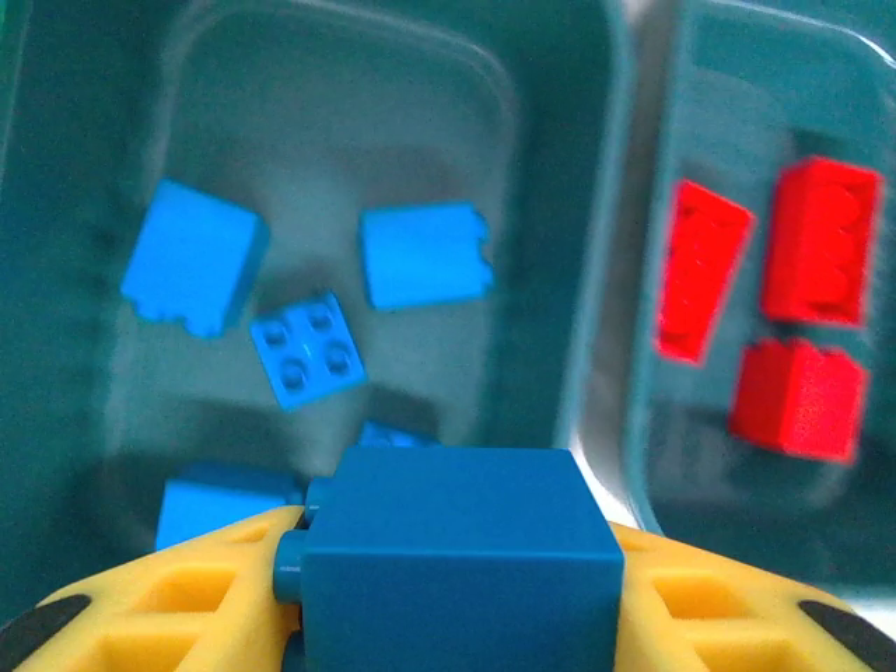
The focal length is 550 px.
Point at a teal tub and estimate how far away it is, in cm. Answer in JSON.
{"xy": [312, 112], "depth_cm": 20.7}
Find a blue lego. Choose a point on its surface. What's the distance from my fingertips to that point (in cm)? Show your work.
Where the fingertips would meet: at (443, 541), depth: about 9.4 cm
Blue lego: at (200, 248), depth: about 17.2 cm
Ahead = object depth - fingertip depth = 17.2 - 9.4 = 7.8 cm
Right of the fingertips: about -7.5 cm
Down from the fingertips: about -6.3 cm
Straight-line distance = sqrt(ahead^2 + right^2 + down^2) = sqrt(7.8^2 + (-7.5)^2 + (-6.3)^2) = 12.5 cm
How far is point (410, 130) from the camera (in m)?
0.213
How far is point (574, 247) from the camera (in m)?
0.172
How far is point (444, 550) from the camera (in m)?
0.065
